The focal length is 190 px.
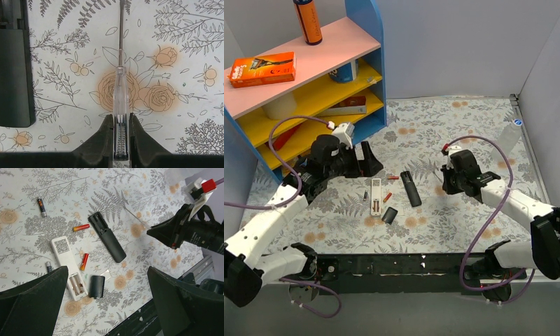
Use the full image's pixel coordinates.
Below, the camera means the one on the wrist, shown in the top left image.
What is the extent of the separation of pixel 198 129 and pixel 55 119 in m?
0.146

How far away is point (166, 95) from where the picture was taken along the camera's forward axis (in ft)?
0.592

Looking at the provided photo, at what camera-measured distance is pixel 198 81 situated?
174 mm

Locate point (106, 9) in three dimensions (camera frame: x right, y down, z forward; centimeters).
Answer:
(-0.4, -6.7, 17.7)

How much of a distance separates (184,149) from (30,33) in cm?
19.0

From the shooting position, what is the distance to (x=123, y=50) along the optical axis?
180 mm

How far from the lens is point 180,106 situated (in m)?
0.180

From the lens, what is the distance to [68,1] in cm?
18.1

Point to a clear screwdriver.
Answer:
[119,88]

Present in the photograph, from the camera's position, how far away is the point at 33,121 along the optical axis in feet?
0.654

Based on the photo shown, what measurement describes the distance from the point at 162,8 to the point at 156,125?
0.110 m

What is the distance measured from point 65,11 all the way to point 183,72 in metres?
0.123

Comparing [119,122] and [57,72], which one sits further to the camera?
[57,72]

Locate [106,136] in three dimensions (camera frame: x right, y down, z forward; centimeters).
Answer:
(-0.3, 2.7, 9.9)

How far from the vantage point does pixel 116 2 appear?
0.175 meters

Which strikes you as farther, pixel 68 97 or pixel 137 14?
pixel 68 97

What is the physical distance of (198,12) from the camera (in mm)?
166
